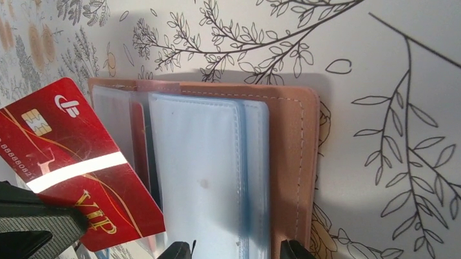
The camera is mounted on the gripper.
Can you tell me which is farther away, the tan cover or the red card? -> the red card
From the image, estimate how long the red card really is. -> around 8.5 centimeters
